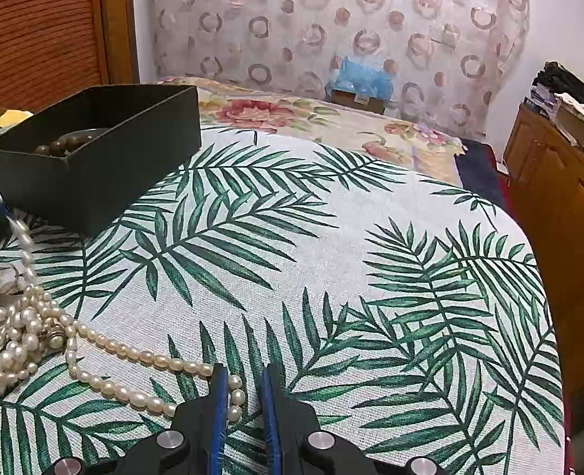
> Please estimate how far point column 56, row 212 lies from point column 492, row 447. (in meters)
roughly 0.270 m
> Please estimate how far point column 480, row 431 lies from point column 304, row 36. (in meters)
roughly 2.086 m
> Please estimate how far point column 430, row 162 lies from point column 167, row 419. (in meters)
roughly 1.090 m
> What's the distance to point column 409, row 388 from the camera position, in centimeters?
About 12.6 cm.
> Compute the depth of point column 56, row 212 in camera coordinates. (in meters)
Looks like 0.171 m.
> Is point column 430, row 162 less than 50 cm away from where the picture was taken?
Nope.
